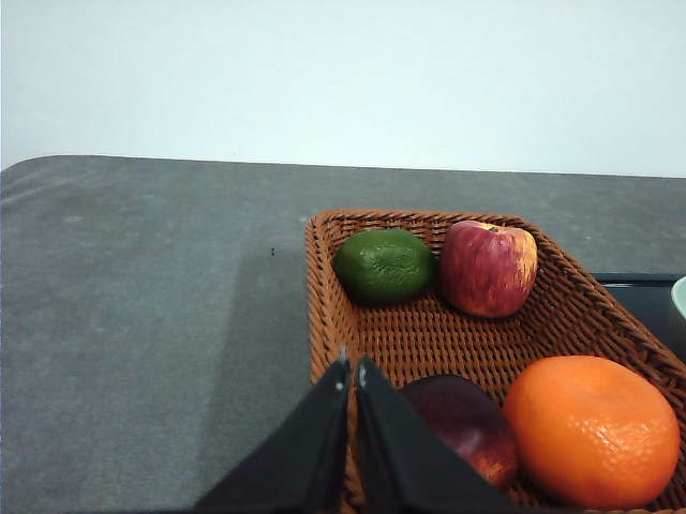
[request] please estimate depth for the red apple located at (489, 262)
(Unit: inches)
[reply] 13.4 inches
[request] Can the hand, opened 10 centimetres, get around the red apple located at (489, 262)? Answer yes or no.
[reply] Yes
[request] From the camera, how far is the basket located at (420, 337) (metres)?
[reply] 0.350 metres
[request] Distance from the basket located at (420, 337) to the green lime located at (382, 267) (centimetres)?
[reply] 5.8 centimetres
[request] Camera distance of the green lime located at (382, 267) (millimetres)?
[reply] 354 millimetres
